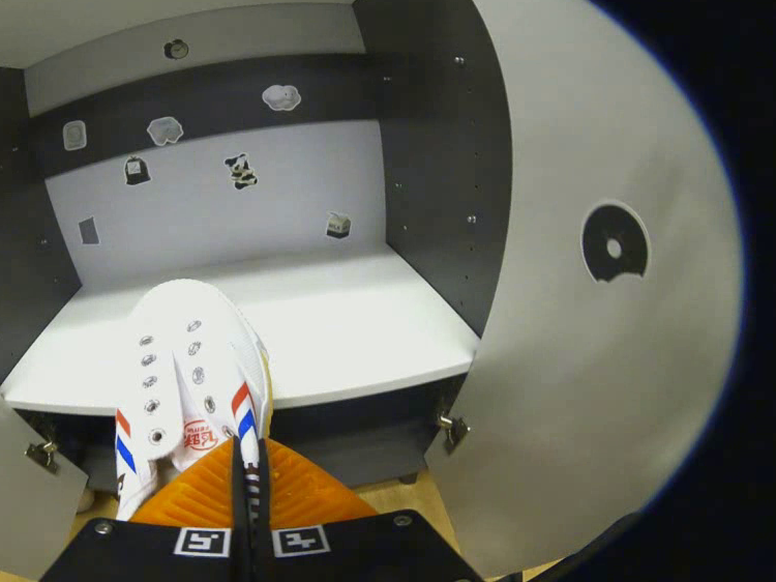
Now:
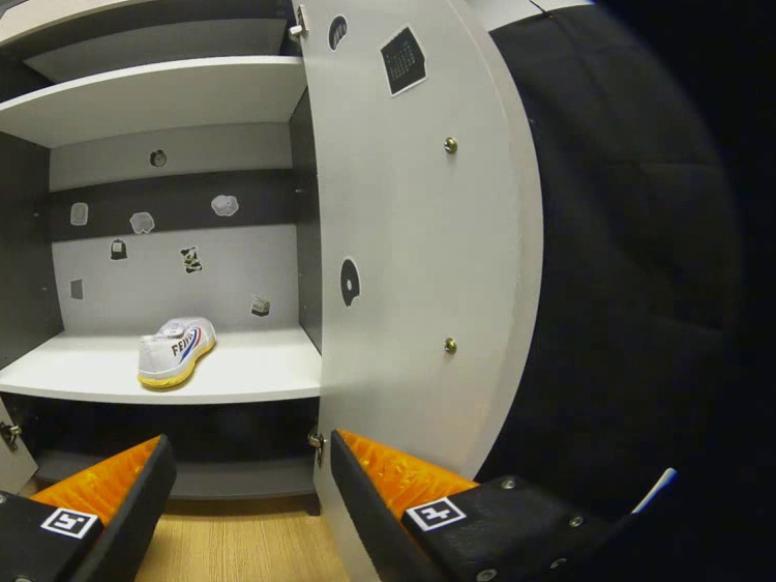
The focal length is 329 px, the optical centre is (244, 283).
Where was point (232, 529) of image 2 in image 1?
hidden
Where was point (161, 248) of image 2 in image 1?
[197, 160]
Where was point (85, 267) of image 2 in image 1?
[94, 201]
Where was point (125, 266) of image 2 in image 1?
[149, 191]
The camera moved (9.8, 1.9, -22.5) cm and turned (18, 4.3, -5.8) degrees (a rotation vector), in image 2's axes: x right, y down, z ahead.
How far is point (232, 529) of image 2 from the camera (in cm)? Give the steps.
Same point in image 1: hidden, so can't triangulate
Depth by eye: about 43.7 cm
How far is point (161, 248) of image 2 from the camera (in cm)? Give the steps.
Same point in image 1: (197, 160)
Lens distortion: too large to triangulate
Depth by eye: about 62.8 cm
